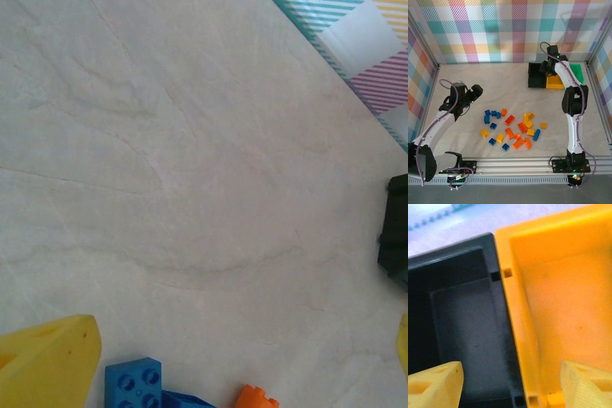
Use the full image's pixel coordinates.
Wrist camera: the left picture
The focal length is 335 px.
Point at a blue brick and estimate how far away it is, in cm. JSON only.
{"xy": [134, 385], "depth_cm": 20.8}
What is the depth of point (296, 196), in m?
0.369
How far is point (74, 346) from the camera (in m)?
0.081
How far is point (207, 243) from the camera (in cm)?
28.6
